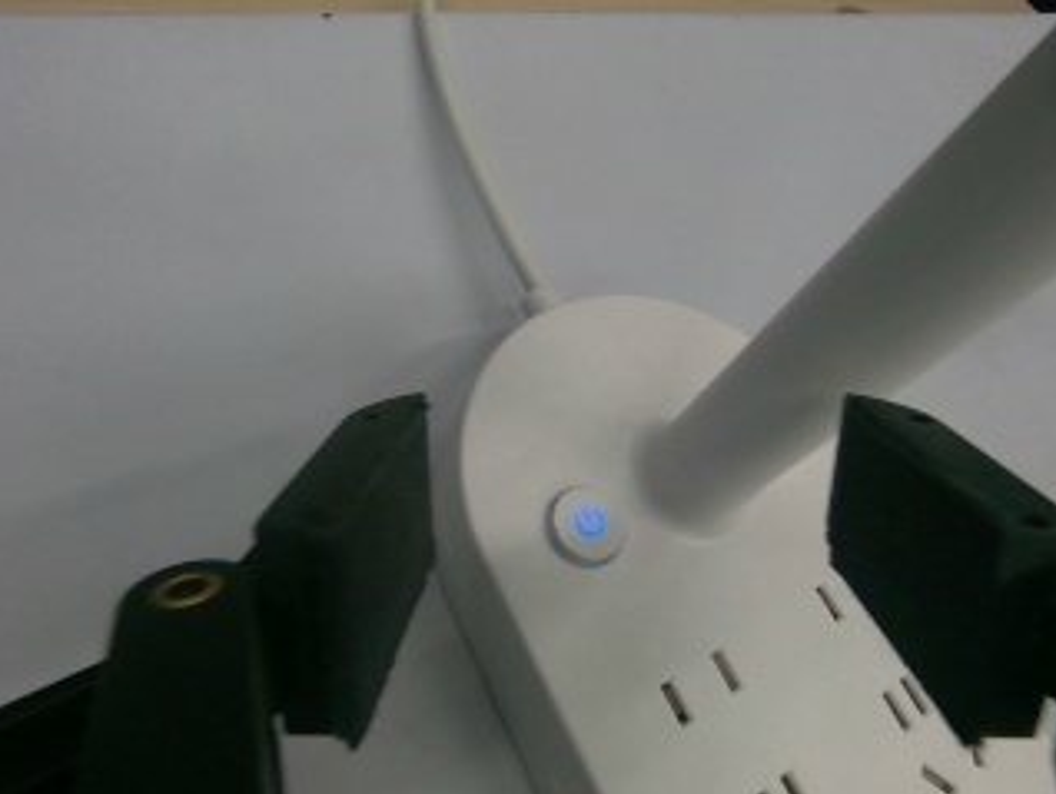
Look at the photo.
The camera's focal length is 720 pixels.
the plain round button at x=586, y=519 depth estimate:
14.1 centimeters
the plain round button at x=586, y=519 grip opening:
1.5 centimeters
